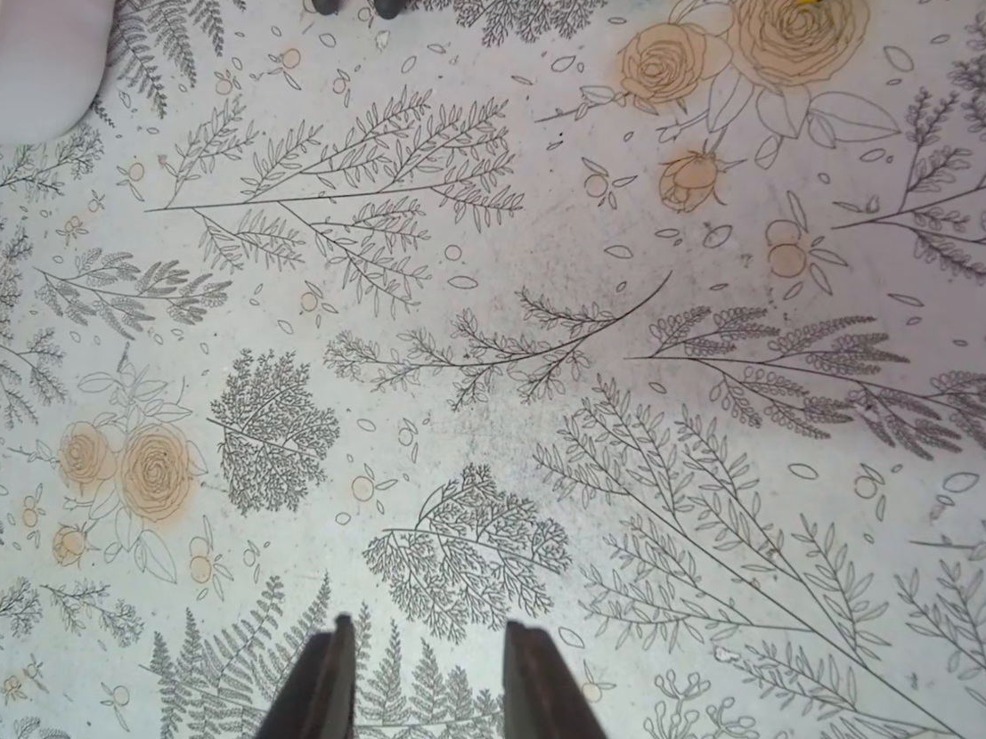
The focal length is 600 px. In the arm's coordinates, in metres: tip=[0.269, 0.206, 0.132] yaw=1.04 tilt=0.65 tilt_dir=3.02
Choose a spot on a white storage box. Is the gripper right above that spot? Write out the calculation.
White storage box: at (14, 89)
Spot straight below the gripper: (525, 528)
Error right in the image ≈ -0.201 m
Error up in the image ≈ 0.158 m
Image right, in the arm's axes = (cos(yaw), sin(yaw)) = (cos(1.04), sin(1.04)) = (0.506, 0.862)
Image up, in the arm's axes = (-sin(yaw), cos(yaw)) = (-0.862, 0.506)
Move = error right × image right + error up × image up = -0.201 × (0.506, 0.862) + 0.158 × (-0.862, 0.506) = (-0.238, -0.093) m
Goal = tip + move = (0.269, 0.206) + (-0.238, -0.093) = (0.031, 0.113) m
Distance to move = √((-0.238)² + (-0.093)²) = 0.256 m
Lined up (within 0.02 m)? 0.256 ≥ 0.02, so no
